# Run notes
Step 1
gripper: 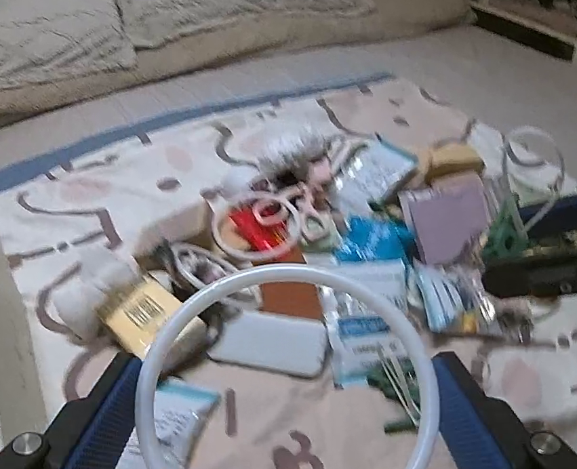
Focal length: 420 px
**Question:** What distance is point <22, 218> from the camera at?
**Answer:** 0.403 metres

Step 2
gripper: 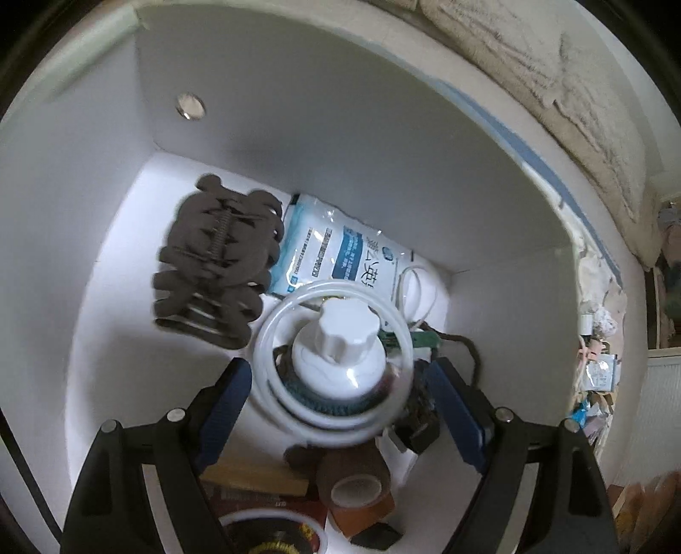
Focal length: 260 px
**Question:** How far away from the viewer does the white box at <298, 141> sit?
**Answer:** 0.122 metres

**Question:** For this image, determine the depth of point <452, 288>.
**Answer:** 0.207 metres

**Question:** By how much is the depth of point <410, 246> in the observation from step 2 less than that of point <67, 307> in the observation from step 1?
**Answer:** 0.092 metres

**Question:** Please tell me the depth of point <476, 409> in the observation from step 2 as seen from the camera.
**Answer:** 0.074 metres

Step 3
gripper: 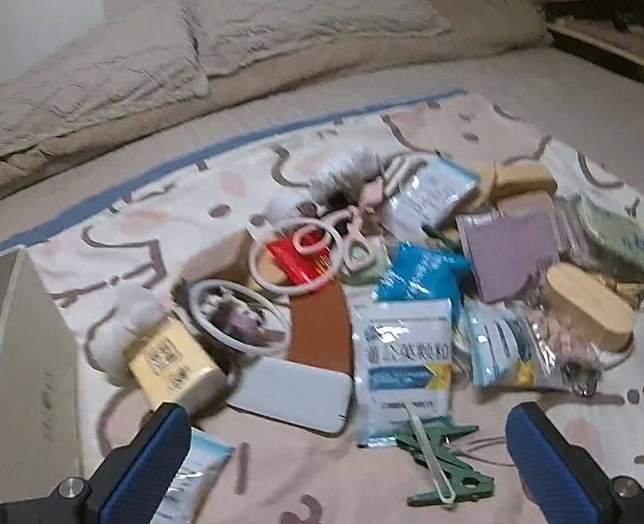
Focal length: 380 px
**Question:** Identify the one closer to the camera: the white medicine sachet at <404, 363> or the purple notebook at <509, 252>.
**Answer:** The white medicine sachet

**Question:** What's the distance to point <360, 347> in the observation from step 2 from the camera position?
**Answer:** 0.113 metres

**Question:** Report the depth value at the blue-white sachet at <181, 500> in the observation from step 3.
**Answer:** 0.180 metres

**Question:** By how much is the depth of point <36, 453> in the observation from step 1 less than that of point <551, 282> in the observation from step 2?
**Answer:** 0.063 metres

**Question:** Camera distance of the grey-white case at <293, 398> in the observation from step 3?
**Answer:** 0.225 metres

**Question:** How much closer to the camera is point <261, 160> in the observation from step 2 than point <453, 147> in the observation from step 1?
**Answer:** 0.314 metres

